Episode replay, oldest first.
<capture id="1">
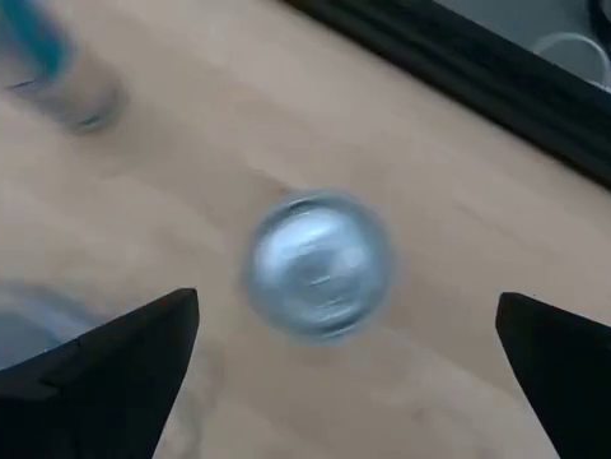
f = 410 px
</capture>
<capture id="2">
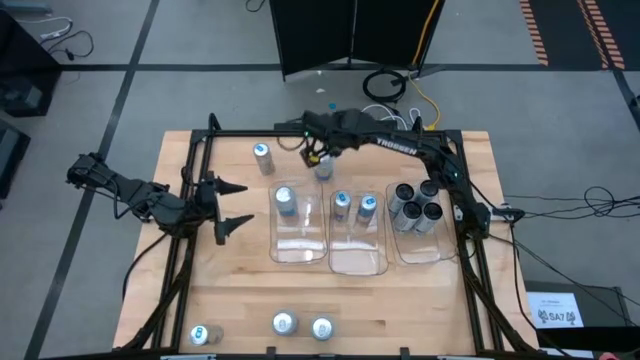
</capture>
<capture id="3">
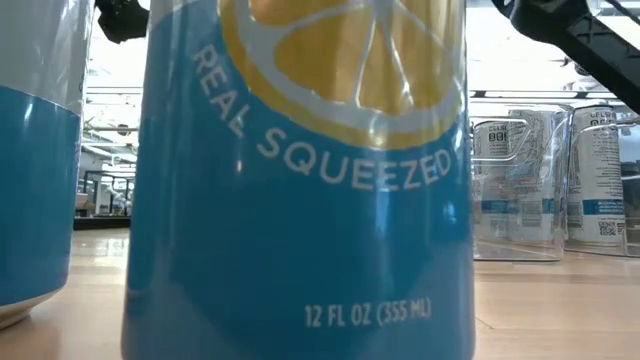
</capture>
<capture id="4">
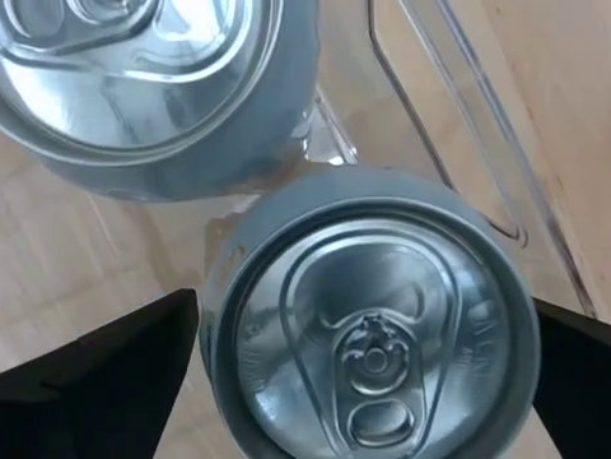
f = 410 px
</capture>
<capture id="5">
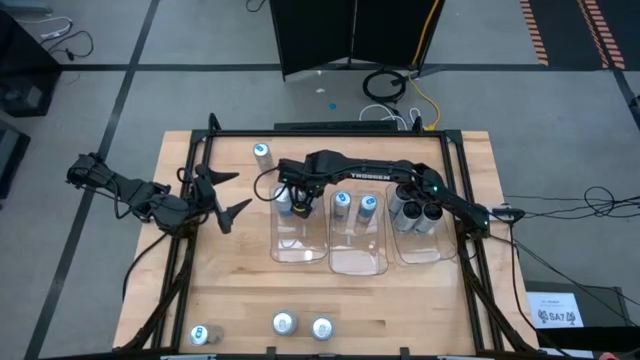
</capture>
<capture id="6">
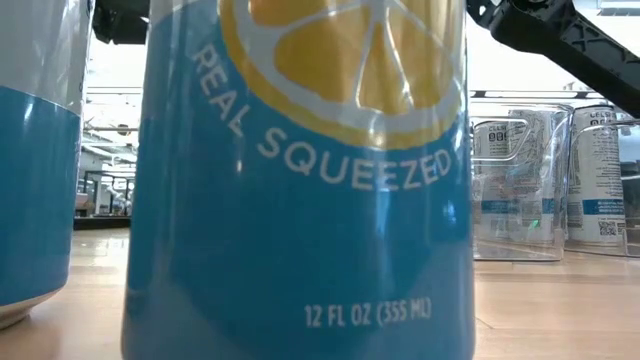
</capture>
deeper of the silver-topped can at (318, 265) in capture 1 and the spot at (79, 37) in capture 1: the spot at (79, 37) in capture 1
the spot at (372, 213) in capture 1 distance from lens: 28 cm
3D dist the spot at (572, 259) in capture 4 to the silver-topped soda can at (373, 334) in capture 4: 16 cm
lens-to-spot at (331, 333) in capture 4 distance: 7 cm
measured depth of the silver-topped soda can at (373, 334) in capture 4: 7 cm
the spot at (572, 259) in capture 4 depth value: 19 cm
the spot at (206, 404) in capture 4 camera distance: 20 cm
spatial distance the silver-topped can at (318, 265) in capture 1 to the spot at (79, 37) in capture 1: 26 cm
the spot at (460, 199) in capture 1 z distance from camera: 29 cm
